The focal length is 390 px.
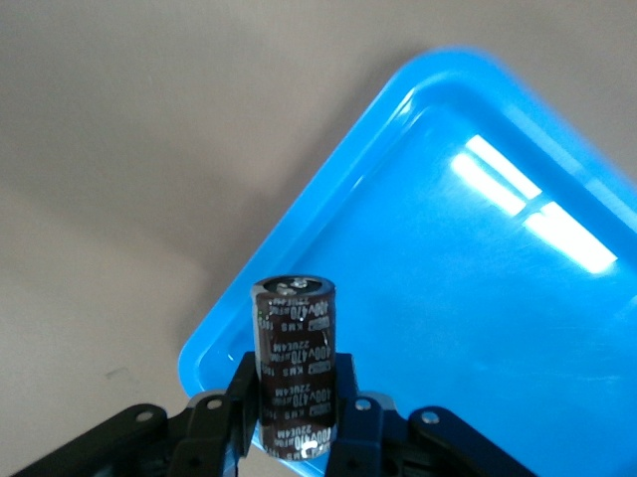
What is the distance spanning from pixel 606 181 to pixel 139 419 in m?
0.23

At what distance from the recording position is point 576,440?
0.27 m

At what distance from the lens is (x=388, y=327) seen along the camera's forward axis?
0.25 m

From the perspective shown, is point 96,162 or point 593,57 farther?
point 96,162

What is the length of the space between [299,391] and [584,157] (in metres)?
0.18

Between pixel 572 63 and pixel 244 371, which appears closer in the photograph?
pixel 244 371

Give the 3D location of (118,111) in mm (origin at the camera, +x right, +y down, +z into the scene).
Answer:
(-121, -78, 228)

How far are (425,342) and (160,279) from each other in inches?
7.13

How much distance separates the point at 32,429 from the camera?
12.05 inches

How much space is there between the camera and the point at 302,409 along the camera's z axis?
0.14 meters

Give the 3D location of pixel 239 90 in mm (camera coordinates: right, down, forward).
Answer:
(-47, -87, 219)

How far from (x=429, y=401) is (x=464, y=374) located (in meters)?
0.03

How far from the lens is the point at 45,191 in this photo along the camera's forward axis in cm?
24.7

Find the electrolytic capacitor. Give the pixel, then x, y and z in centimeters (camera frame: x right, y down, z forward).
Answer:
(294, 344), at (-1.0, 3.5, 13.4)

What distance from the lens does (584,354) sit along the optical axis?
24.5cm

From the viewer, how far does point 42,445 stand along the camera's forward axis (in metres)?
0.31

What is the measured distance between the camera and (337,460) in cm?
8.6

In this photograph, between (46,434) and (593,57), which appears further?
(46,434)
